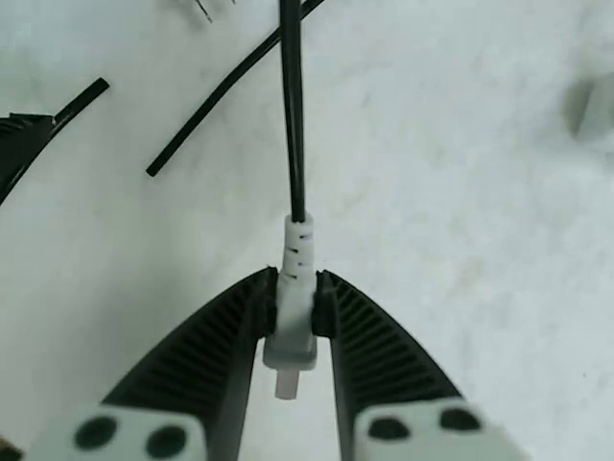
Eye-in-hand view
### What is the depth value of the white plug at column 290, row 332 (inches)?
Roughly 5in

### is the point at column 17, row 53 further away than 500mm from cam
No

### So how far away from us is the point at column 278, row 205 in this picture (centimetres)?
Roughly 19cm

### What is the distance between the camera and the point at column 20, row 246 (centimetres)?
Roughly 20cm

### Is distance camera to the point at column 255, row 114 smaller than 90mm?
No

